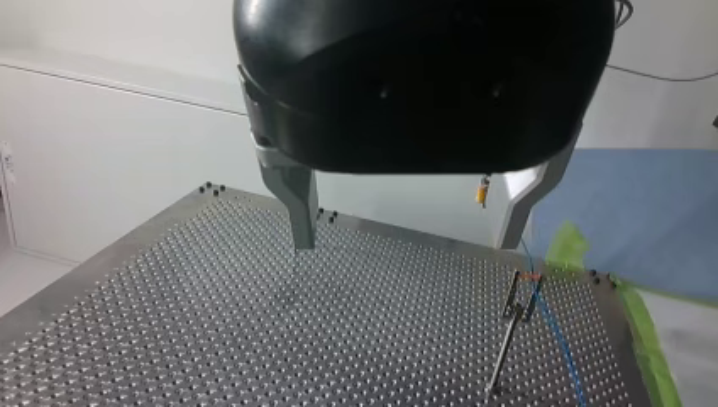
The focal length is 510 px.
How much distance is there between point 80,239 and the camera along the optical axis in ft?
5.94

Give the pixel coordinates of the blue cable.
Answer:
(563, 346)

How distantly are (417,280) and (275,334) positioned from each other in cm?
26.9

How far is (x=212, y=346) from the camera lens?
0.63 m

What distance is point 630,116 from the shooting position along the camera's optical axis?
141.9cm

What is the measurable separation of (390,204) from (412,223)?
8.4 centimetres

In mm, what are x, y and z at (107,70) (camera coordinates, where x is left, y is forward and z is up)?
(813, 1633, 471)

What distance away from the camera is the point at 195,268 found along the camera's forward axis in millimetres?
777

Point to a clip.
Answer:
(519,301)

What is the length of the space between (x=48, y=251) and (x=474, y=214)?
1526mm

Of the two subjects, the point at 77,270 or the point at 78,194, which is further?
the point at 78,194

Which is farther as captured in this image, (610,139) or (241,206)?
(610,139)

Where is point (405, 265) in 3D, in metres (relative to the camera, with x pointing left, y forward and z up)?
(-0.070, 0.878, -0.078)

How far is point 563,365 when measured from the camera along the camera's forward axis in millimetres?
697

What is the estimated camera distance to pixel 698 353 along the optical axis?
0.78 metres

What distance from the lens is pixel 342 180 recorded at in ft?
4.85

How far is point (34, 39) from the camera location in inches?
70.85

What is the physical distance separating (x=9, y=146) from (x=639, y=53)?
195.2 centimetres

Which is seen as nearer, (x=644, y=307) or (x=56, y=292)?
(x=56, y=292)
